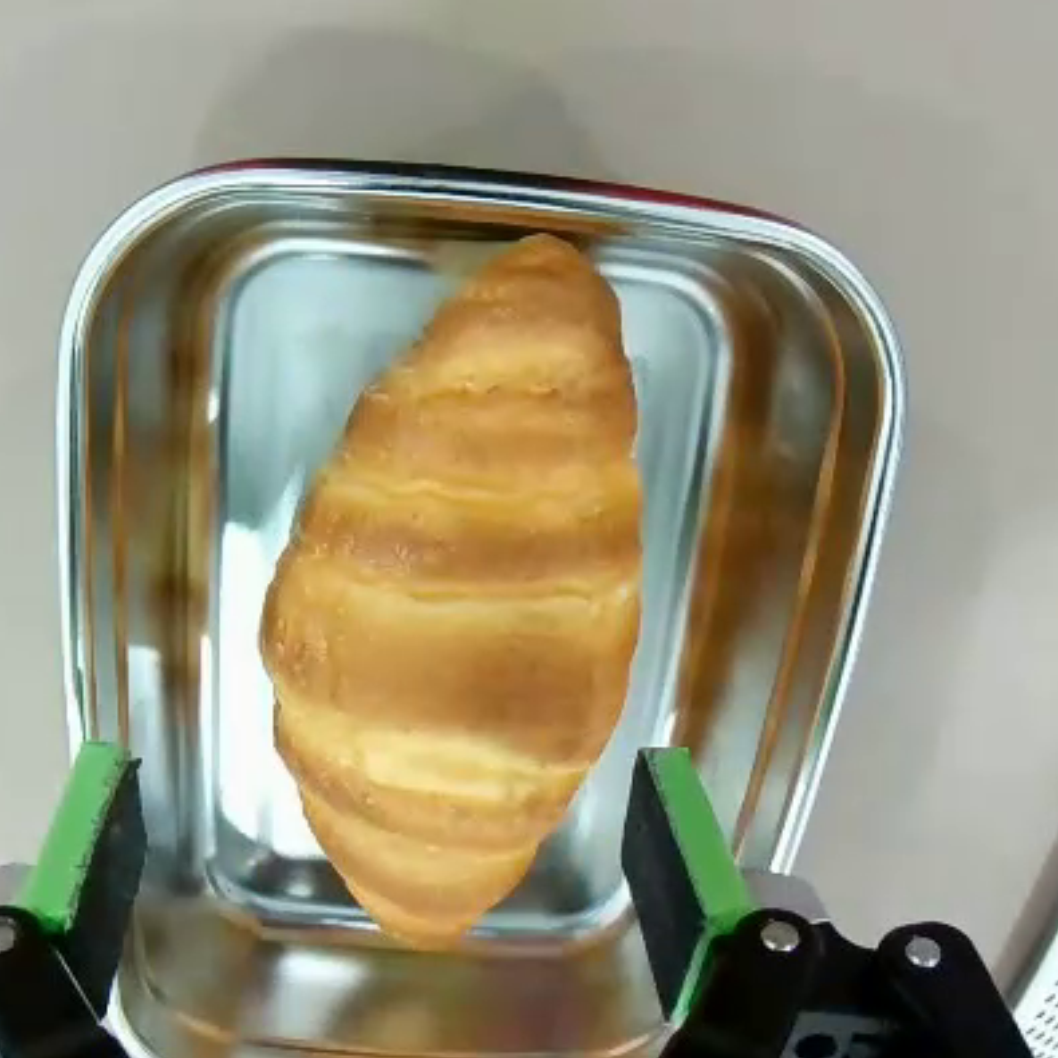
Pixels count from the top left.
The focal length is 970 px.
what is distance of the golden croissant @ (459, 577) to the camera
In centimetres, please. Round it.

15 cm

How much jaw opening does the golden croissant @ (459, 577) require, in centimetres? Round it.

6 cm

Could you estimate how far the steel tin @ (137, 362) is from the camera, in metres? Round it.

0.16 m

